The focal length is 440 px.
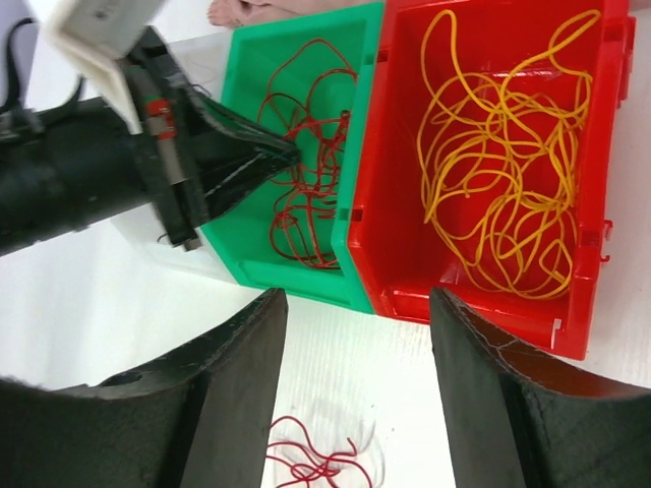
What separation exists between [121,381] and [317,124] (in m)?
0.298

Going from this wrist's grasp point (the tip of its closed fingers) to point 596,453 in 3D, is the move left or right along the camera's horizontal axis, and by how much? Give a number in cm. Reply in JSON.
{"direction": "right", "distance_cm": 2.1}

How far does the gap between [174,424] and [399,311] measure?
209mm

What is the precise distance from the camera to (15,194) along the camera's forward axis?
8.05 inches

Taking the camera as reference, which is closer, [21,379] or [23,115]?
[23,115]

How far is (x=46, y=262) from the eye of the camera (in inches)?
22.96

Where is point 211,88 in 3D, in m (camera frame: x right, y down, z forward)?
(-0.089, -0.121, 0.351)

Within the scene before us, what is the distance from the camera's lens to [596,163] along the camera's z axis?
0.175 meters

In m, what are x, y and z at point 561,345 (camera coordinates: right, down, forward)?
(0.118, 0.050, 0.209)

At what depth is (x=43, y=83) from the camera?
0.648m

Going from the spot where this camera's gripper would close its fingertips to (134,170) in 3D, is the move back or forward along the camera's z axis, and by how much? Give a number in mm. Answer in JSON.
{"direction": "forward", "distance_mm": 70}

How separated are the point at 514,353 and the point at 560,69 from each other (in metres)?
0.202

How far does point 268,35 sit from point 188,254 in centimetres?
18.1

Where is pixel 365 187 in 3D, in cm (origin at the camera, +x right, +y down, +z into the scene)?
(2.2, -3.0, 23.7)

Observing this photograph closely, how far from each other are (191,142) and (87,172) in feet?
0.164

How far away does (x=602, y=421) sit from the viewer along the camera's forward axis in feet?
0.143

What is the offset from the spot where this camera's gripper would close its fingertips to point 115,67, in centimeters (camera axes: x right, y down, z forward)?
(-9.3, -8.7, 3.1)

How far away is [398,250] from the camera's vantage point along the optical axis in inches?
10.38

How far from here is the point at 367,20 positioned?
0.249m

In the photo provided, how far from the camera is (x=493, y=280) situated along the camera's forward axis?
10.15 inches

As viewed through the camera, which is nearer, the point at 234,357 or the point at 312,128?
the point at 234,357

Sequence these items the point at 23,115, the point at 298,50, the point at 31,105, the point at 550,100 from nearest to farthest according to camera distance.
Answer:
the point at 23,115 < the point at 550,100 < the point at 298,50 < the point at 31,105

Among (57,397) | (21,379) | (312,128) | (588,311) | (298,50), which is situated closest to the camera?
(57,397)

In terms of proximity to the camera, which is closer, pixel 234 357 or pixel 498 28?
pixel 234 357

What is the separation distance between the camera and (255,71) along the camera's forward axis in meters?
0.318

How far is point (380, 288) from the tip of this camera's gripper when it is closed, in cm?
11.0

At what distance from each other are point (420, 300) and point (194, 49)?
0.824 ft
